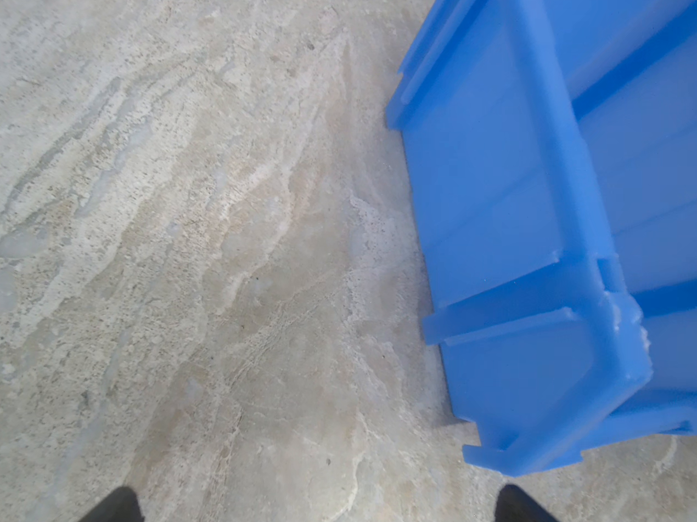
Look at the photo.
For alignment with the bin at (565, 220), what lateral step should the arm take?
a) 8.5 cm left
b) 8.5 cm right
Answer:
b
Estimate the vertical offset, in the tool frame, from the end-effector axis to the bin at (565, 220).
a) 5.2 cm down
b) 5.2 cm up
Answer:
b
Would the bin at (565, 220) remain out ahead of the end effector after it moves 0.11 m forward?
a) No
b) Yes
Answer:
a
